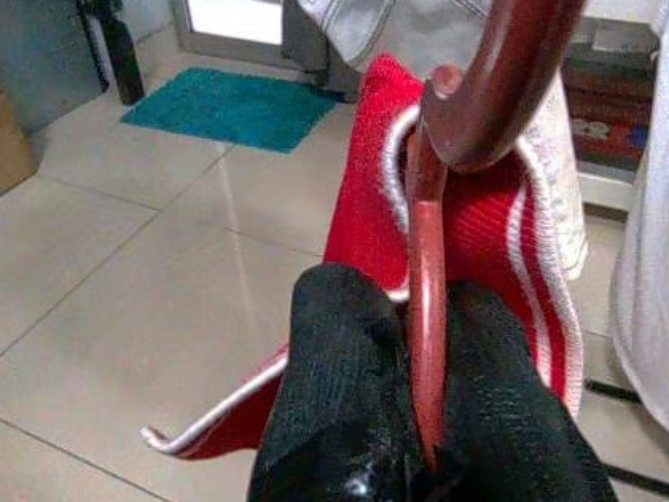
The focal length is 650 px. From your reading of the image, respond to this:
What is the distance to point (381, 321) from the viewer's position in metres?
0.075

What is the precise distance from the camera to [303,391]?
65 mm

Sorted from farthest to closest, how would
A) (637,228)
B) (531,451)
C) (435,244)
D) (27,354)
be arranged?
1. (27,354)
2. (637,228)
3. (435,244)
4. (531,451)

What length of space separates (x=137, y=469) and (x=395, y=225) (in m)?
0.951

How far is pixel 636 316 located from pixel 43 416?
88.8 cm

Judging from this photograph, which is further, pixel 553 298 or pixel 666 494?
pixel 666 494

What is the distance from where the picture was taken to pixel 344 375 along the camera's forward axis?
0.214 ft

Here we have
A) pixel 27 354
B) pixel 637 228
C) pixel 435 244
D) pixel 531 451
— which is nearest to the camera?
pixel 531 451

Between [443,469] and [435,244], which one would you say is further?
[435,244]

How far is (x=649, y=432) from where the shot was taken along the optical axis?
94.4cm

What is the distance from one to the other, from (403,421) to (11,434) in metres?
1.101

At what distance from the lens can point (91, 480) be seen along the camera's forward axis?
3.076ft

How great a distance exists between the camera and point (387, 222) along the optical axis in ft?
0.339

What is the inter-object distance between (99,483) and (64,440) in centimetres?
10.5

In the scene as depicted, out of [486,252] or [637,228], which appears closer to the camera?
[486,252]

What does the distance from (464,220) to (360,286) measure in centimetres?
2.1

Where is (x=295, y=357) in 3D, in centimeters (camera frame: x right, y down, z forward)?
(-0.4, 1.2, 7.2)

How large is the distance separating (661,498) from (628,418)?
0.405 feet

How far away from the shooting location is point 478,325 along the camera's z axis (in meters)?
0.075

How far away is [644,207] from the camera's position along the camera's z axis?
29.50 inches

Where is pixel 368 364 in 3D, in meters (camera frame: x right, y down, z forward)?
(0.004, 0.012, 0.067)

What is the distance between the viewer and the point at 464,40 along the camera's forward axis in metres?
0.549

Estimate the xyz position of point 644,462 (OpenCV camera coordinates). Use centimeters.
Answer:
(44.3, 30.3, 91.0)
